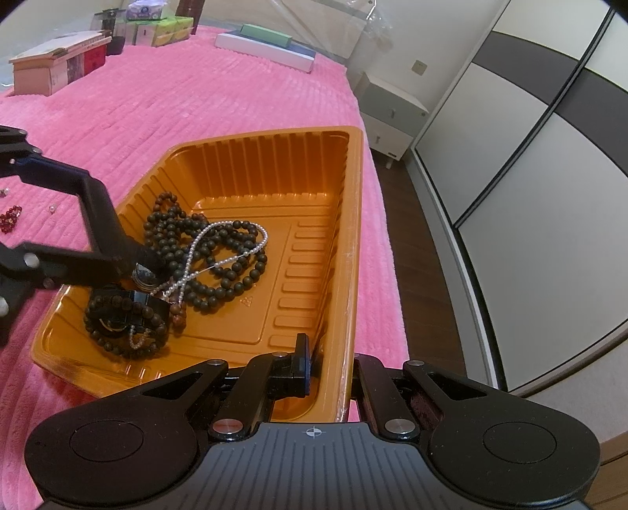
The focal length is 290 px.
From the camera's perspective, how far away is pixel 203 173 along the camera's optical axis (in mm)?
285

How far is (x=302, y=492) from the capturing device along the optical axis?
0.037 m

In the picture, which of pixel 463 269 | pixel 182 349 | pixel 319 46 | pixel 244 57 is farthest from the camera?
pixel 319 46

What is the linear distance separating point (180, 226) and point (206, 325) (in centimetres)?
9.9

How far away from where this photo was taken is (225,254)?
0.759 feet

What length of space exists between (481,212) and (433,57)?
43.93 inches

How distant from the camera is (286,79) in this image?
0.670 metres

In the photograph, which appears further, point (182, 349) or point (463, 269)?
point (463, 269)

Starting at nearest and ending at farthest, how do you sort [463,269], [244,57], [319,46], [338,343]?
[338,343], [244,57], [463,269], [319,46]

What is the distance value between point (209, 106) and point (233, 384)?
50.9 cm

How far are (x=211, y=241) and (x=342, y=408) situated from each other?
7.18 inches

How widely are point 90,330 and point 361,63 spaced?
1.890 metres

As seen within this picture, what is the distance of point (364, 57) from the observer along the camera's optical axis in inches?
55.80

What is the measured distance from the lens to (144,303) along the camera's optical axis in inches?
6.46

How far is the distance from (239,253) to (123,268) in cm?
11.3

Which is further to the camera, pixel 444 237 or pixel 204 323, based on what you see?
pixel 444 237

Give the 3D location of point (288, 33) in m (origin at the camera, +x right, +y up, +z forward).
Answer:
(-0.154, 1.350, 1.261)

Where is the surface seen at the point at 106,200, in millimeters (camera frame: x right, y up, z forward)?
(-114, 39, 127)

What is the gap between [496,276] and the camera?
102.8 cm

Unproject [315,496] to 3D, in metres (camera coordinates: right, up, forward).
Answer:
(0.000, -0.035, 0.036)

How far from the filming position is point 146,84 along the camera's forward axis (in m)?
0.430

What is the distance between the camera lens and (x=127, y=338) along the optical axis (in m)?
0.165

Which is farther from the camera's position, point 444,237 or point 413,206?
point 413,206
